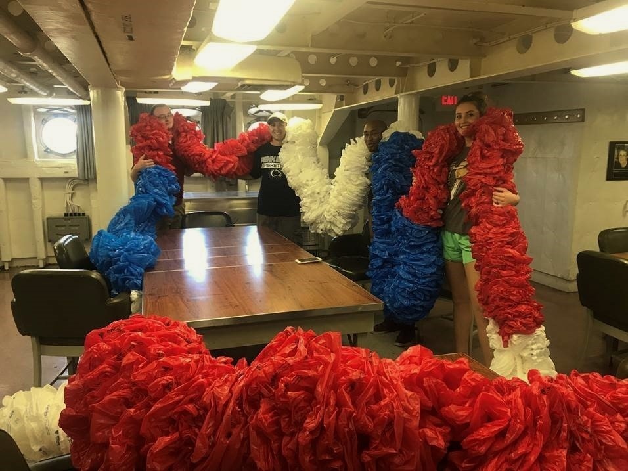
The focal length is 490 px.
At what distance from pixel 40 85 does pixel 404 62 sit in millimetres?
3563

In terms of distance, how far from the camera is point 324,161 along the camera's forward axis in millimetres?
7113

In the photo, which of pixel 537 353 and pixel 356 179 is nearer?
pixel 537 353

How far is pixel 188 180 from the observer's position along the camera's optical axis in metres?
7.48

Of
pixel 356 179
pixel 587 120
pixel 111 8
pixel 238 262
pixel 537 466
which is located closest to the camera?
pixel 537 466

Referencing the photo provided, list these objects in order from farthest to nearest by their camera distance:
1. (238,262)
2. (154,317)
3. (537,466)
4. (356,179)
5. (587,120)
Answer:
(587,120)
(356,179)
(238,262)
(154,317)
(537,466)

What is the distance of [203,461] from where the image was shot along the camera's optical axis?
86 centimetres

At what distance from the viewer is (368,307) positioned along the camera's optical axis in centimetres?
212

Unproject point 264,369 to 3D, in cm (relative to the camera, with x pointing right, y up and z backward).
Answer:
(-9, -25, -91)

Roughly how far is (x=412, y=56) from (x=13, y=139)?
5.64 metres

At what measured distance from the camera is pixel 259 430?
0.87m

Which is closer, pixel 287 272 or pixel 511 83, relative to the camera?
pixel 287 272

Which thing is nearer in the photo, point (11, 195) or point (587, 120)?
point (587, 120)

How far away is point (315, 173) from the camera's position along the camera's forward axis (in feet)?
13.2

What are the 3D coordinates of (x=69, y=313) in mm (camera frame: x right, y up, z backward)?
(-1195, -380, -2418)

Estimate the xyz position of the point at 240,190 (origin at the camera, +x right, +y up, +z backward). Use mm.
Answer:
(-1116, 675, -7457)

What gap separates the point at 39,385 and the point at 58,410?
159 centimetres

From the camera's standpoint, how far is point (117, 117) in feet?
11.4

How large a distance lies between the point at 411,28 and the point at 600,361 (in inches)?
105

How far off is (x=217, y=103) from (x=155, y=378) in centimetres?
665

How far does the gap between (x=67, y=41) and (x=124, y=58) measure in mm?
282

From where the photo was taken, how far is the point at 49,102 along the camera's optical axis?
5.72 m

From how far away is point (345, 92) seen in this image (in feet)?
19.0
